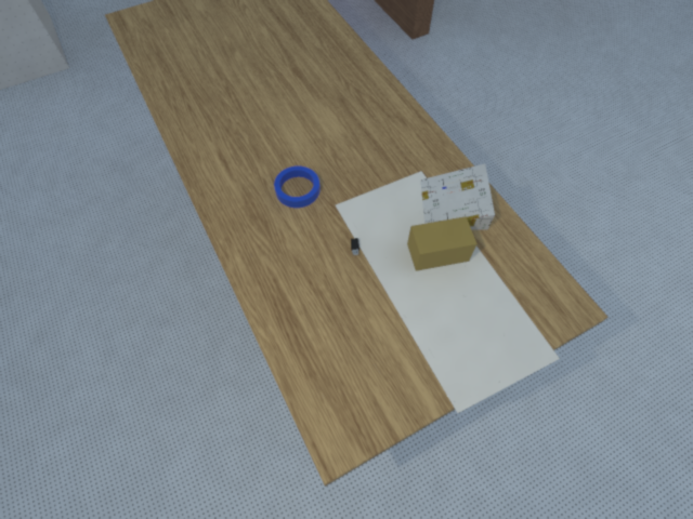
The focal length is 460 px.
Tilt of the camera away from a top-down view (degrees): 30
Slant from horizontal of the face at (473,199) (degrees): 23
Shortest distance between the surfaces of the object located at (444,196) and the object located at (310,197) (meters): 0.23
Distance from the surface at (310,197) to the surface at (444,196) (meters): 0.29
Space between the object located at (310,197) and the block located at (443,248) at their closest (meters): 0.23
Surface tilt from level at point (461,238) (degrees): 0
